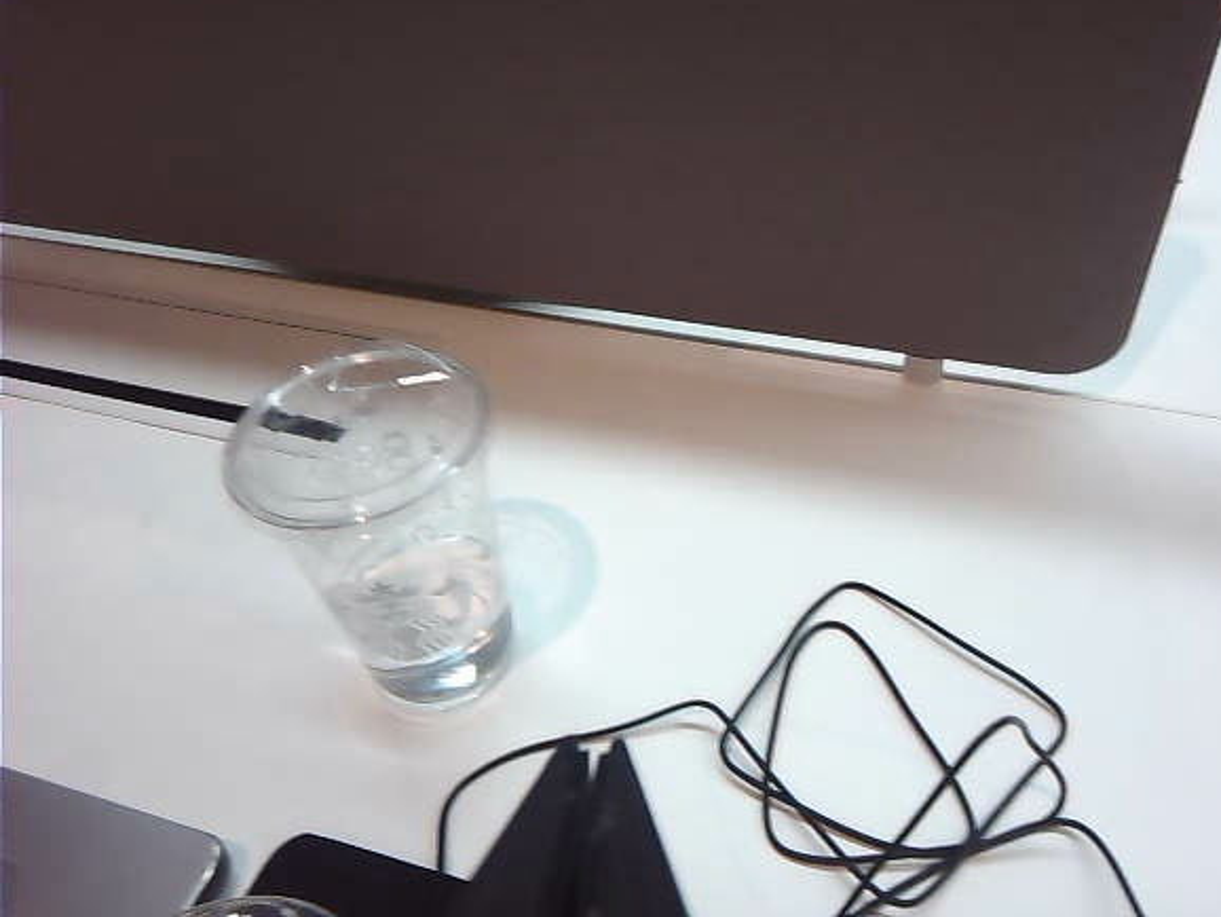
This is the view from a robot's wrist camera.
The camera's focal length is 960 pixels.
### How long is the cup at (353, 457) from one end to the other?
Approx. 0.15 meters.

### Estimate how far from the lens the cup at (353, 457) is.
Approx. 0.34 meters.

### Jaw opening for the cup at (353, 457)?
Approx. 0.08 meters.

